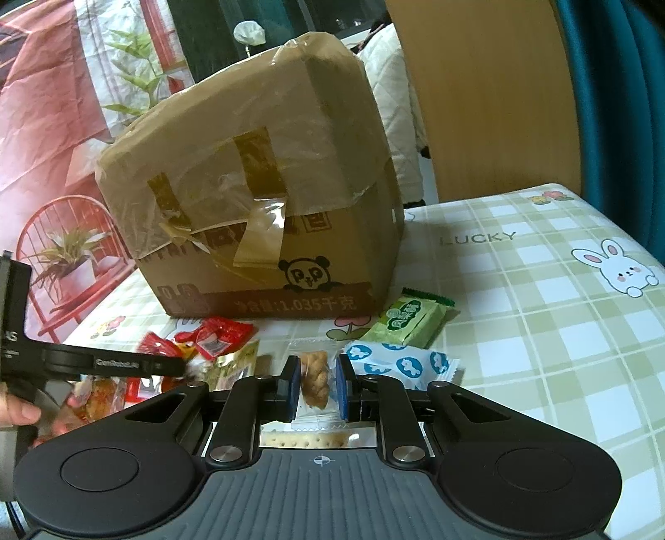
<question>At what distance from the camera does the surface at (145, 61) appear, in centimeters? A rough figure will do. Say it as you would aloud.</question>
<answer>seventy-nine centimetres</answer>
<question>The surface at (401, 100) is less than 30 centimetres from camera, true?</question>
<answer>no</answer>
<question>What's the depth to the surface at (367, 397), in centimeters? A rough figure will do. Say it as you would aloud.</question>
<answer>nine centimetres</answer>
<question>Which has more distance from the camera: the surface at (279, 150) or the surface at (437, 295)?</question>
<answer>the surface at (437, 295)</answer>
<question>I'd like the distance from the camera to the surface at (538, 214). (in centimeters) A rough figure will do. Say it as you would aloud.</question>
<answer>thirty-two centimetres</answer>
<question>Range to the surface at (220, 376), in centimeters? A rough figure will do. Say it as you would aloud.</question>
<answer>twenty-five centimetres</answer>
